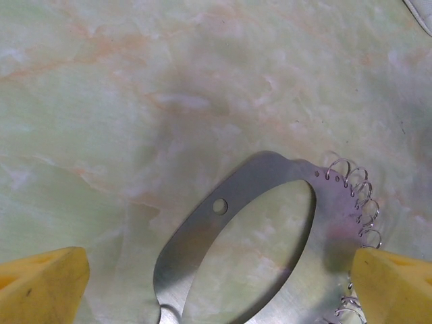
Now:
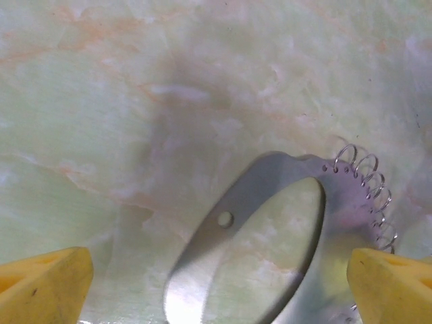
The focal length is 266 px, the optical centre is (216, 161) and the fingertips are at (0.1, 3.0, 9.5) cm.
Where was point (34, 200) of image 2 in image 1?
[50, 199]
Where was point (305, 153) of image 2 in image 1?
[298, 157]
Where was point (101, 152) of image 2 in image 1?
[112, 154]
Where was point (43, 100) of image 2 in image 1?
[60, 107]
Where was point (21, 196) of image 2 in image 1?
[39, 194]
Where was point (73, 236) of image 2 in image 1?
[86, 232]
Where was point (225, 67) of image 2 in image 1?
[223, 78]
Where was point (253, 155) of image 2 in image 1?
[249, 154]
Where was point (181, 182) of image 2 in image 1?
[184, 183]
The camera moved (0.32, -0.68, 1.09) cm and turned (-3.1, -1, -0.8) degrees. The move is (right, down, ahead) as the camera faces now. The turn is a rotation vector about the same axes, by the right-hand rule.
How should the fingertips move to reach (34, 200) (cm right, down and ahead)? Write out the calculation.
In image 1: (50, 199)
Lens distortion: small
Without the rotation = (50, 199) rotated by (3.1, 1, 0.8) degrees = (57, 182)
Disparity in x = 57 − 34 = 23 px
Pixels from centre = 57 − 216 = -159 px
Depth = (focal length × move right − pixels from centre × move ahead) / disparity = (266 × 0.32 − (-159) × 1.09) / 23 = (85.12 − (-173.31)) / 23 = 258.43 / 23 = 11.2 cm
Right of the camera = (x − centre x) × depth / focal length = (34 − 216) × 11.2 / 266 = -7.7 cm
Down from the camera = (y − centre y) × depth / focal length = (200 − 161) × 11.2 / 266 = 1.6 cm
From the fingertips = (right, down, depth) − fingertips = (-7.7, 1.6, 11.2) − (0.1, 3.0, 9.5) = (-7.8, -1.4, 1.7) cm
Between the fingers? no
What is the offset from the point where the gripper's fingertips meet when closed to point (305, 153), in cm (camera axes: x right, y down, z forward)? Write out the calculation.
In image 1: (298, 157)
Lens distortion: small
Without the rotation = (298, 157) rotated by (3.1, 1, 0.8) degrees = (303, 144)
Disparity in y = 144 − 153 = -9 px, too small to triangulate
Depth by eye ≈ 16.8 cm
Right of the camera = (x − centre x) × depth / focal length = (305 − 216) × 16.8 / 266 = 5.6 cm
Down from the camera = (y − centre y) × depth / focal length = (153 − 161) × 16.8 / 266 = -0.5 cm
From the fingertips = (right, down, depth) − fingertips = (5.6, -0.5, 16.8) − (0.1, 3.0, 9.5) = (5.5, -3.5, 7.3) cm
Between the fingers? no
